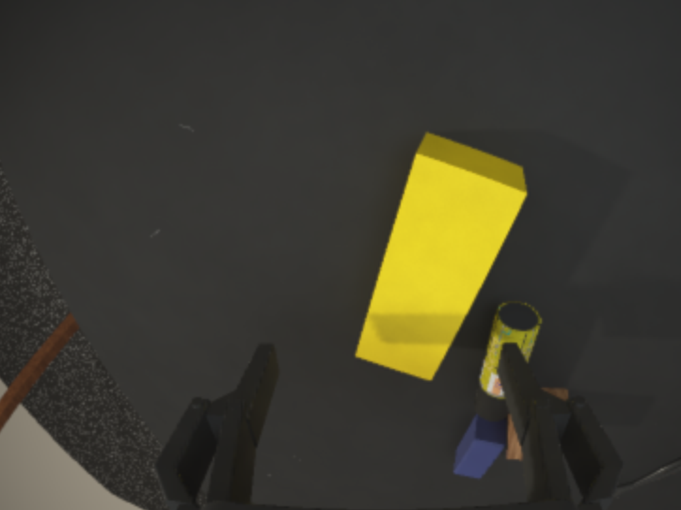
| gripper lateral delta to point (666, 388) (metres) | 0.163 right |
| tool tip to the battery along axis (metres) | 0.006 |
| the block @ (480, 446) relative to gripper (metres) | 0.054 right, 0.085 down, 0.019 forward |
